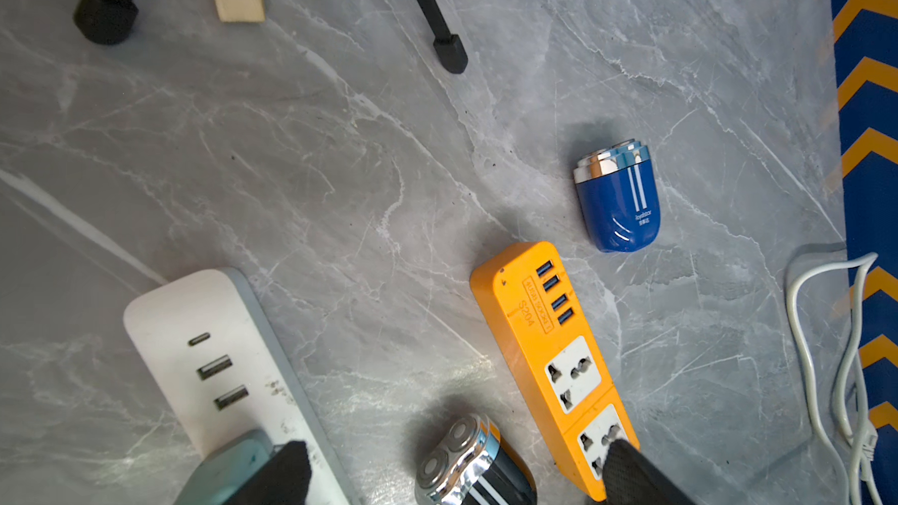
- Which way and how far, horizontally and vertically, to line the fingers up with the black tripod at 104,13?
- 14 cm left and 11 cm up in the gripper's own frame.
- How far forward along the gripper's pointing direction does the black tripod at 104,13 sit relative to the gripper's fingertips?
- Estimated 10 cm.
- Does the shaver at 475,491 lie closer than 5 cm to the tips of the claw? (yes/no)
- no
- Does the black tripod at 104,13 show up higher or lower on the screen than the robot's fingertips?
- The black tripod at 104,13 is higher in the image.
